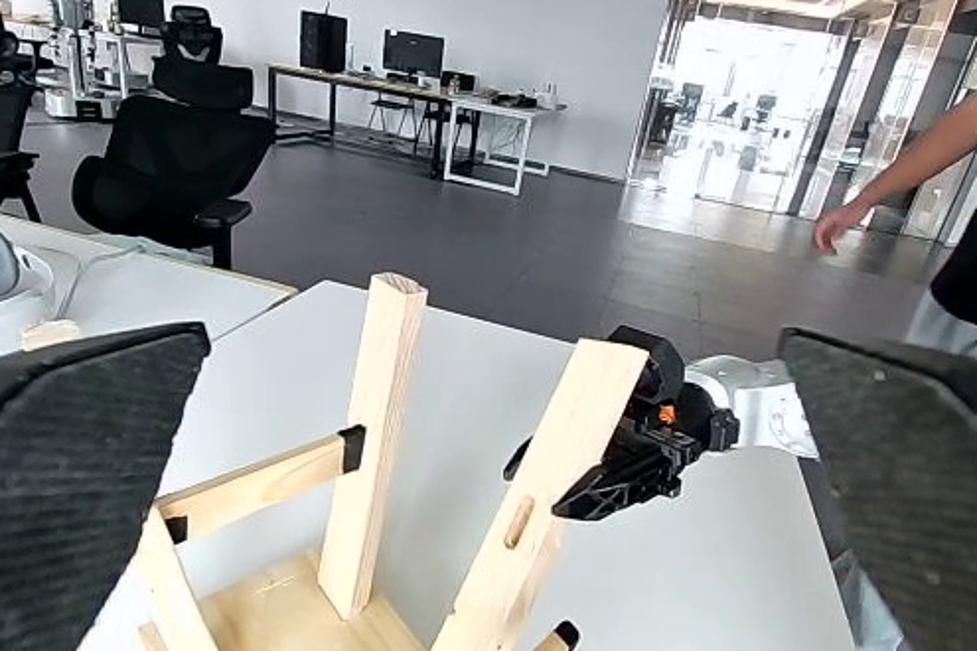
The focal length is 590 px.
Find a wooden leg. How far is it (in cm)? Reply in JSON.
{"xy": [397, 300], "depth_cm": 34.6}
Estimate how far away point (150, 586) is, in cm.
29.0
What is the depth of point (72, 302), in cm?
76.0
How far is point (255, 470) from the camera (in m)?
0.31
